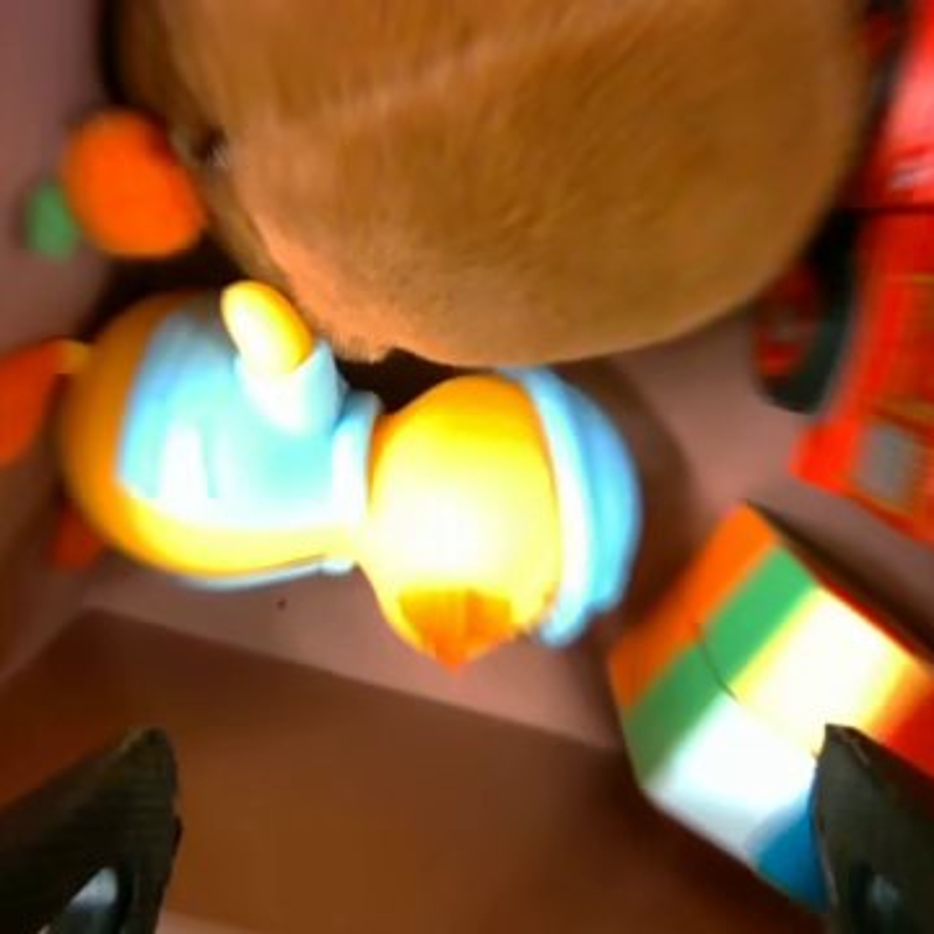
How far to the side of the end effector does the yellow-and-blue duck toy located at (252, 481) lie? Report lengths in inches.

1.6 inches to the left

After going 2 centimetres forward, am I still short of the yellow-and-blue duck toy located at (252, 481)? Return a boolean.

true

